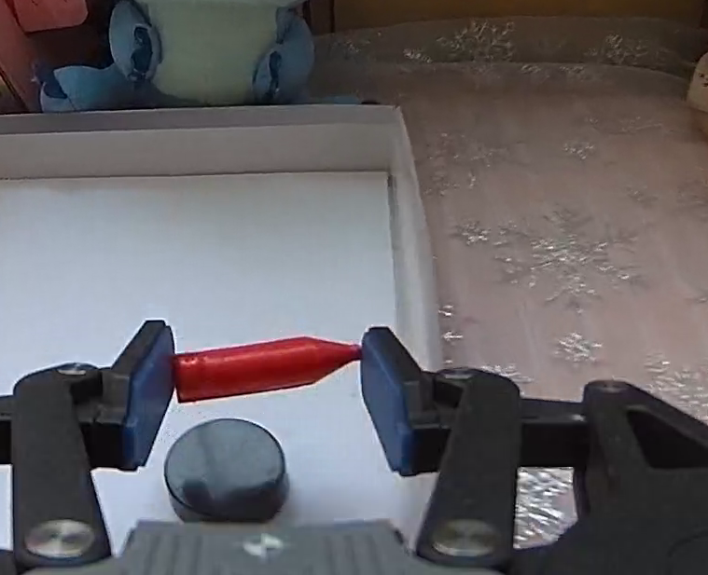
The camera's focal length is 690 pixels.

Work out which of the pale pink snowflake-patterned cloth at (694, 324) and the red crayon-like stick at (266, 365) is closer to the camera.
The red crayon-like stick.
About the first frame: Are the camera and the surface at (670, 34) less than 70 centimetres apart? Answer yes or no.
Yes.
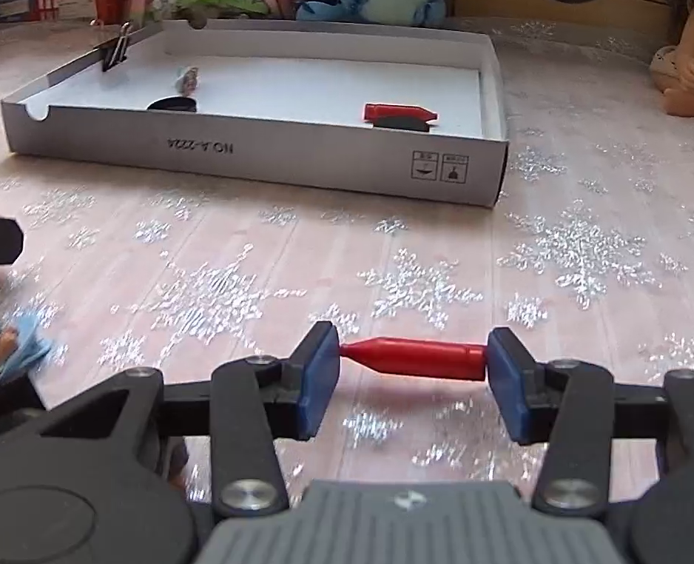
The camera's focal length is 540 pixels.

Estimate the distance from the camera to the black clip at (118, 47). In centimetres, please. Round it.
About 39 centimetres.
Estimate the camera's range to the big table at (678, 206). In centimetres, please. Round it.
About 27 centimetres.
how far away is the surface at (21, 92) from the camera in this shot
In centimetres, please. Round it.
About 30 centimetres.
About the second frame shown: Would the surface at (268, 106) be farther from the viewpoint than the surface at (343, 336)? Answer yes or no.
Yes.
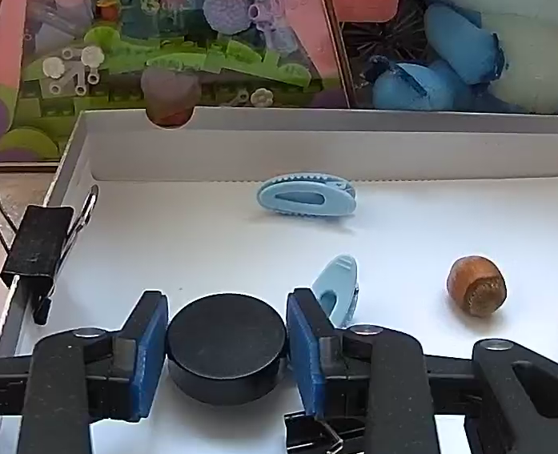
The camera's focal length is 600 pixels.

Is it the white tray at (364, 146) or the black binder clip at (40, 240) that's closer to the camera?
The black binder clip.
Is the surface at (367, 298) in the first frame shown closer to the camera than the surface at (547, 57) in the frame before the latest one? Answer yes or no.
Yes.
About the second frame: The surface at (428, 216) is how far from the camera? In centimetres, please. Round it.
About 26 centimetres.
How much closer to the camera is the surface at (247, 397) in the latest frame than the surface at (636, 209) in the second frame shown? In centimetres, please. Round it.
11 centimetres.
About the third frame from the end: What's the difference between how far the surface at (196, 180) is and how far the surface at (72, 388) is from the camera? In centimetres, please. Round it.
About 21 centimetres.
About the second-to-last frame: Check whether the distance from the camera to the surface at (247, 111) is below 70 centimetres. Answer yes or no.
Yes.
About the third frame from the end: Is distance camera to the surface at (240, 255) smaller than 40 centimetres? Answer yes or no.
Yes.
